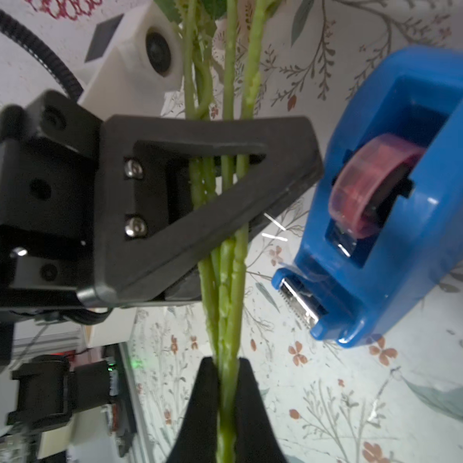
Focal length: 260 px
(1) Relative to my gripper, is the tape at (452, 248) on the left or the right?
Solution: right
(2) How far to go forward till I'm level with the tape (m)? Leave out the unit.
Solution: 0.022
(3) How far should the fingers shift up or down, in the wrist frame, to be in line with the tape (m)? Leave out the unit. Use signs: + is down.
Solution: -0.038
